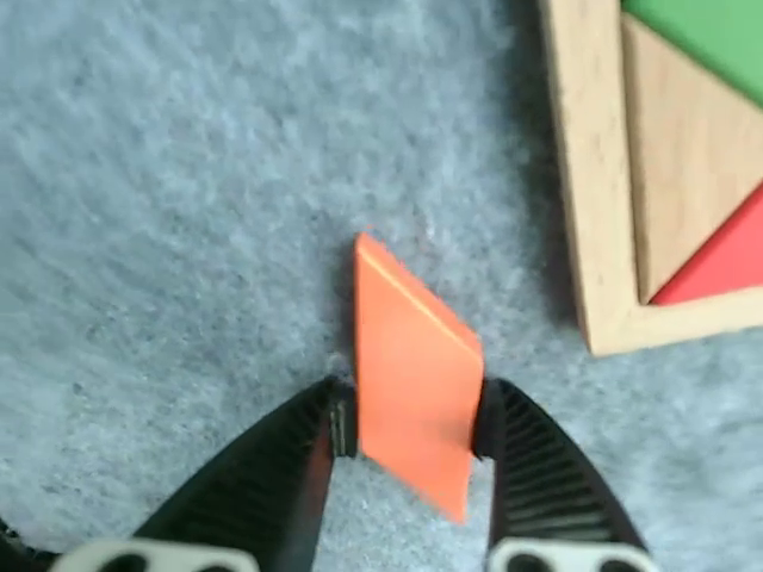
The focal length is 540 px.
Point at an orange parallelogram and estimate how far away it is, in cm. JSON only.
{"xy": [420, 366], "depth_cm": 10.3}
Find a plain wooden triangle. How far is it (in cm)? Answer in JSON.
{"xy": [695, 130], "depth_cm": 8.1}
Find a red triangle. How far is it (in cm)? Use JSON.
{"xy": [727, 265], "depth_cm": 9.1}
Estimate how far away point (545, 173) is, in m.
0.094
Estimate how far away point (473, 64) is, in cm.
8.6
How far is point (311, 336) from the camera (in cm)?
11.2
